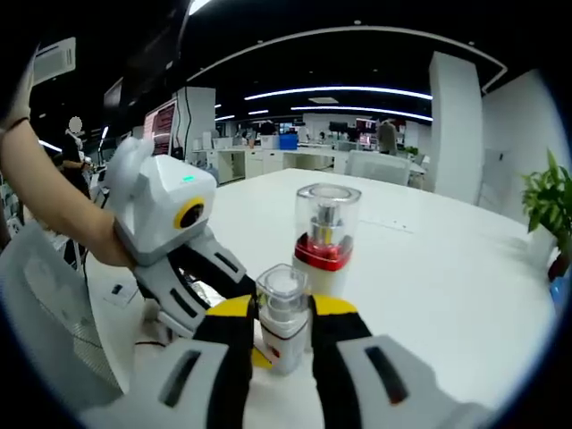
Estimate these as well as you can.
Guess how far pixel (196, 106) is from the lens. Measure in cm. Around 375.0 cm.
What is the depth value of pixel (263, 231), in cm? Roughly 41.6 cm from the viewpoint.
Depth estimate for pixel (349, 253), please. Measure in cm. It's roughly 12.4 cm from the lens.
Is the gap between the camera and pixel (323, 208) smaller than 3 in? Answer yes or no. no
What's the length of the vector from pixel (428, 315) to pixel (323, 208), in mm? Roughly 235 mm in a straight line.
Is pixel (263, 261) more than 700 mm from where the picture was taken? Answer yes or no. no
